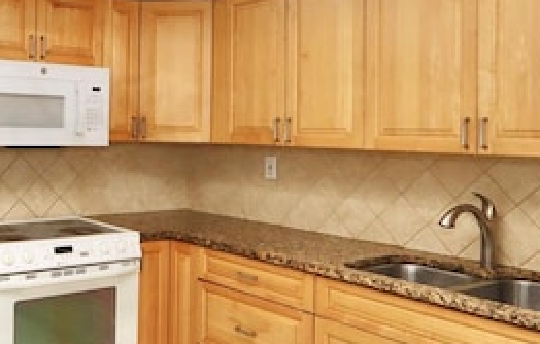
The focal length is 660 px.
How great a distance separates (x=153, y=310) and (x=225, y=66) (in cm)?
125

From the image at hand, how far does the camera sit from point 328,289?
8.34ft

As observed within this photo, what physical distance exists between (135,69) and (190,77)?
29 centimetres

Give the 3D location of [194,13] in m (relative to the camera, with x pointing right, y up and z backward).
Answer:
(-0.40, 0.82, -3.35)

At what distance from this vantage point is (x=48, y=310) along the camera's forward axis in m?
2.66

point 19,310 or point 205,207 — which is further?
point 205,207

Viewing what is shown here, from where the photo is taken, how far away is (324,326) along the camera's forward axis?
2561 millimetres

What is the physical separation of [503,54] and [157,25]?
166 cm

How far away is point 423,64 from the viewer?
2.58 meters

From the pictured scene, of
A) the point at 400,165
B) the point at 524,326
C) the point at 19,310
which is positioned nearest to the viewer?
the point at 524,326

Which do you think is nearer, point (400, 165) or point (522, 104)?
point (522, 104)

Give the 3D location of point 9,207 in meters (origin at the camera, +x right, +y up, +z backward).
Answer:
(-1.31, -0.18, -3.14)

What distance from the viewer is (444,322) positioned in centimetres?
222

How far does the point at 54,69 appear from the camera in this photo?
2.87 m

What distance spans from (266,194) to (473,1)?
59.0 inches

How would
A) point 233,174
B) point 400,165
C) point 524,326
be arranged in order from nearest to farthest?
point 524,326 → point 400,165 → point 233,174

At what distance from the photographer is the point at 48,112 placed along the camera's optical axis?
2877 millimetres

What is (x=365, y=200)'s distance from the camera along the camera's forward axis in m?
3.15

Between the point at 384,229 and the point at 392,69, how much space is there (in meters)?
0.77

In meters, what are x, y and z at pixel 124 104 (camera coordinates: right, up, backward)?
(-0.74, 0.35, -3.27)

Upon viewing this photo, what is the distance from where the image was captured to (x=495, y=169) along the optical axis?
275cm

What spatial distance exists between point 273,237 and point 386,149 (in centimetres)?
70

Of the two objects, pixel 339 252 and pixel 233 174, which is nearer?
pixel 339 252
